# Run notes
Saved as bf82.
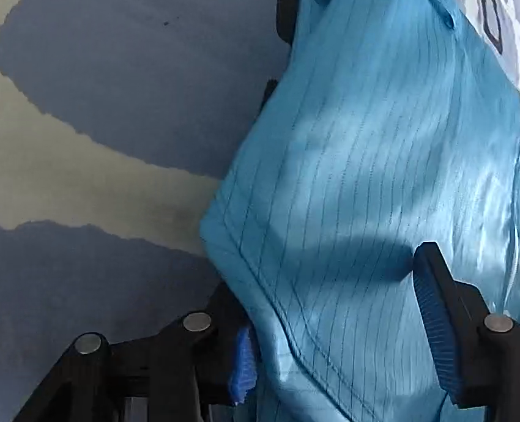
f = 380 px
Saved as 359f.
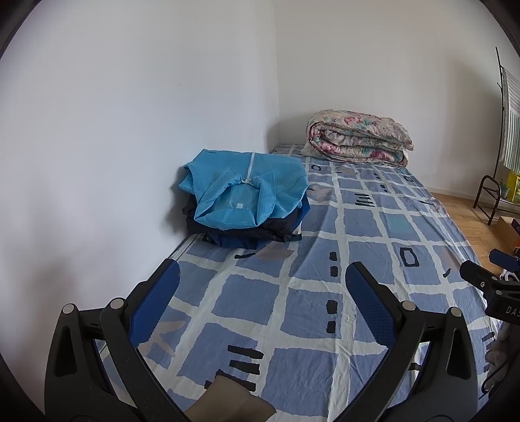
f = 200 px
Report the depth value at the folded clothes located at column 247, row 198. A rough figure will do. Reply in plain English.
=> Measured from the camera, the folded clothes located at column 247, row 198 is 0.47 m away.
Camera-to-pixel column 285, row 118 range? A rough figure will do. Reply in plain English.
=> The range from the camera to pixel column 285, row 118 is 1.57 m.
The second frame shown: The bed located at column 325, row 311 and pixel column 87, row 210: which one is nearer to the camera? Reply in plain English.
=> Between the bed located at column 325, row 311 and pixel column 87, row 210, the lens is nearest to pixel column 87, row 210.
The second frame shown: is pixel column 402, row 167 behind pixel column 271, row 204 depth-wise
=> Yes.
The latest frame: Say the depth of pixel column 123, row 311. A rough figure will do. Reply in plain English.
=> Pixel column 123, row 311 lies at roughly 0.06 m from the camera.
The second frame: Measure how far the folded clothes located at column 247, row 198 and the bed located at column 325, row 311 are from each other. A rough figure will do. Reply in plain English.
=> The distance of the folded clothes located at column 247, row 198 from the bed located at column 325, row 311 is about 0.31 m.
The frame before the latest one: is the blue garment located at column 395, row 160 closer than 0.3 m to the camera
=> Yes.
